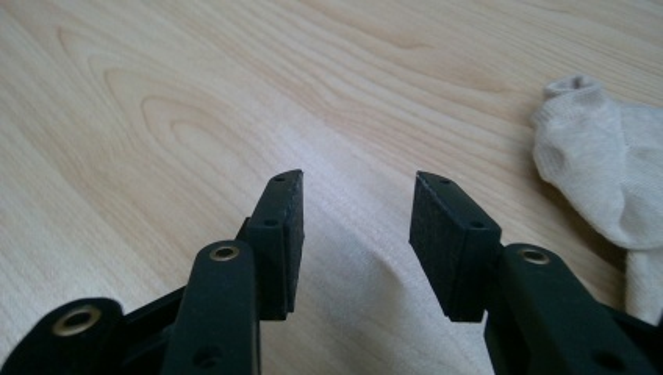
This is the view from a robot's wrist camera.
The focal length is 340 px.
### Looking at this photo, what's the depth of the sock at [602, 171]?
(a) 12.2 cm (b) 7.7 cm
(a) 12.2 cm

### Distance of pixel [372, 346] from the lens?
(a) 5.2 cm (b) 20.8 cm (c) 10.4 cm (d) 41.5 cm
(c) 10.4 cm

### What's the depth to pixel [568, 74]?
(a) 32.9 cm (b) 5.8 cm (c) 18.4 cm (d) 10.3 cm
(c) 18.4 cm

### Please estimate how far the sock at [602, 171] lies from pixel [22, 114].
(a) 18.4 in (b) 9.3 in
(b) 9.3 in

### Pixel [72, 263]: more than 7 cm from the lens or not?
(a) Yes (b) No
(a) Yes

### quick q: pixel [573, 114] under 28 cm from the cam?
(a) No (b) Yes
(b) Yes

